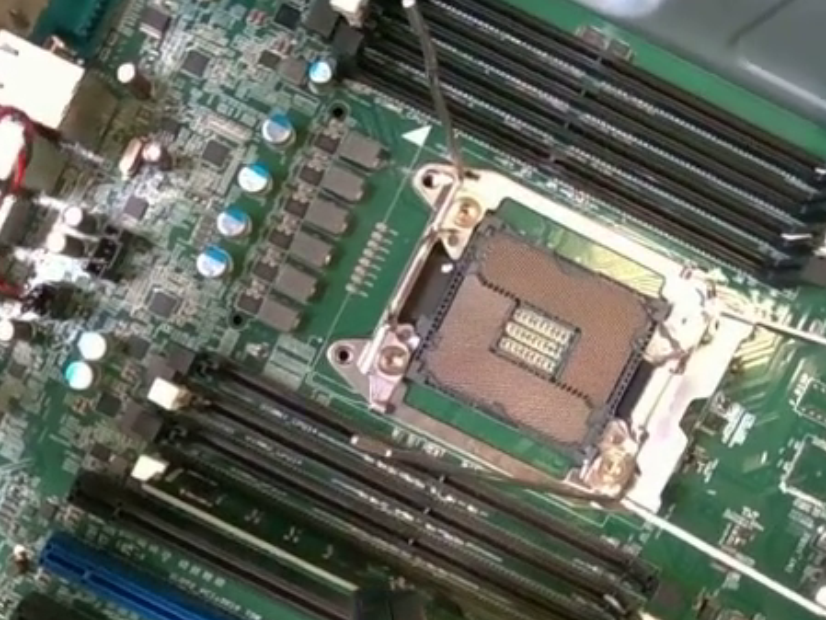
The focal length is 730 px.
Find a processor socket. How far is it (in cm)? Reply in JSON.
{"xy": [538, 339], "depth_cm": 20.9}
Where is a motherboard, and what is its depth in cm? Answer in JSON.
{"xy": [578, 385], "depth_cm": 20.8}
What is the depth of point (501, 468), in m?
0.210
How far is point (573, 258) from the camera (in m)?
0.208
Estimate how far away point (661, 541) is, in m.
0.211
